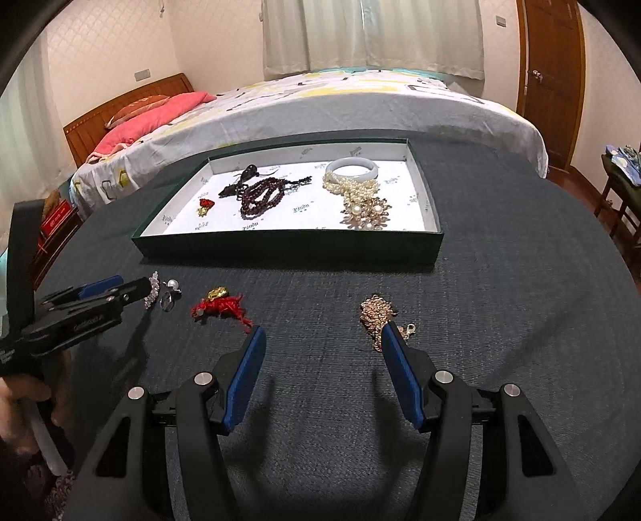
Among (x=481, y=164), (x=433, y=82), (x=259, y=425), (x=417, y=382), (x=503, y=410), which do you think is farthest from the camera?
(x=433, y=82)

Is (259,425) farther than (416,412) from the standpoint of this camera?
Yes

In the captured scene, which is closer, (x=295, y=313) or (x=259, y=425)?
(x=259, y=425)

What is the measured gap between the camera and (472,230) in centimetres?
21.2

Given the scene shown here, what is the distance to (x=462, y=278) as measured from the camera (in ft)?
0.577

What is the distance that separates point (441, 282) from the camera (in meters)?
0.176

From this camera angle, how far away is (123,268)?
244mm

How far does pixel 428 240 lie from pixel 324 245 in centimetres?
7.9

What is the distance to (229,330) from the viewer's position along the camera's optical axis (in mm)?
171

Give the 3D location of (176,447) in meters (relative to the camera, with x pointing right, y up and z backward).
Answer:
(-0.100, -0.121, -0.111)

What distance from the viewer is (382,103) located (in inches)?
17.05

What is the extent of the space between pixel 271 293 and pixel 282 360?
0.057 m

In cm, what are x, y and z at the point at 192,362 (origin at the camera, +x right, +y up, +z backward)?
(-9.7, -6.9, -15.5)

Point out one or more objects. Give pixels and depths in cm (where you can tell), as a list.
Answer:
- gold-and-red tassel charm [222,305]: 17.6 cm
- green tray [289,247]: 19.7 cm
- rose-gold chain [379,317]
- white bangle [355,170]

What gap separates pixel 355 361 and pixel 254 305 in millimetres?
87

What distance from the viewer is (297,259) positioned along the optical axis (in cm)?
20.7

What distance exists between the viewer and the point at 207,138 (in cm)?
55.9

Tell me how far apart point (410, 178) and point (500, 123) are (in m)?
0.376
